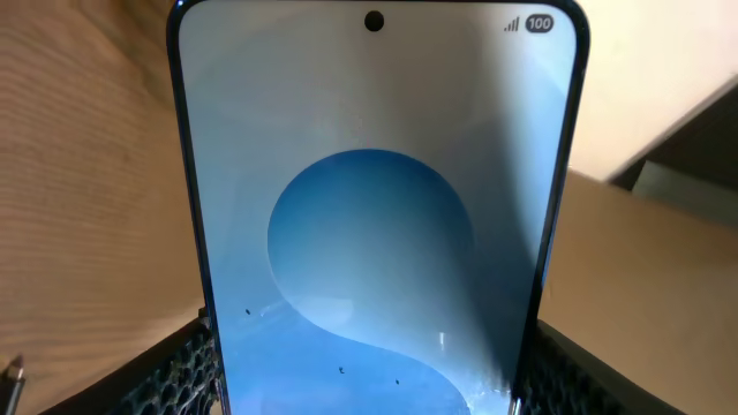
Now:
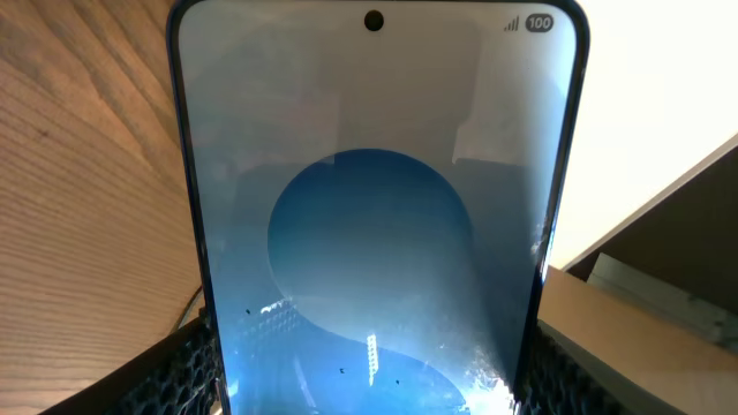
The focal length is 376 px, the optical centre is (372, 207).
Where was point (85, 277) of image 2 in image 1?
hidden
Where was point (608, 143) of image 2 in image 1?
[651, 58]
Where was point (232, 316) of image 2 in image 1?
moved
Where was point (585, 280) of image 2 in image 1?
[630, 190]
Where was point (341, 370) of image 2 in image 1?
moved
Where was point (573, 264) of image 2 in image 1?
[617, 174]
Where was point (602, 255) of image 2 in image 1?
[648, 163]
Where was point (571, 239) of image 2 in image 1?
[615, 152]
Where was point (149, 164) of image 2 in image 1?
hidden
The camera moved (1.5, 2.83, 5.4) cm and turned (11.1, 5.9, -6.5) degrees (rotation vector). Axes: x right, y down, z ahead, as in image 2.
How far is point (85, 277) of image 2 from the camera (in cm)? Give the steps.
Same point in image 1: hidden, so can't triangulate
Estimated depth: about 23.6 cm
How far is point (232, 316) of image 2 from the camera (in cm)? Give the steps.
Same point in image 1: it moved, so can't triangulate
Estimated depth: about 8.4 cm
